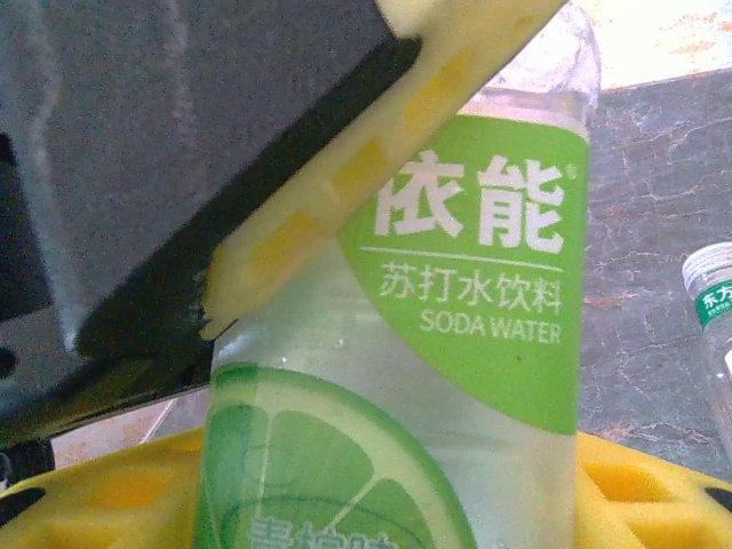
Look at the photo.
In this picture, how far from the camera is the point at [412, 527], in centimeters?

4.9 centimeters

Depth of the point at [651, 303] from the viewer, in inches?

12.3 inches

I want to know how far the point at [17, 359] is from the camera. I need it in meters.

0.040 meters

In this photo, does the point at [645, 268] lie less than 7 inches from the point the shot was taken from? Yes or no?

No

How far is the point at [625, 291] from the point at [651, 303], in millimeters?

21 millimeters

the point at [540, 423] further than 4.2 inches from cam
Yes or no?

No

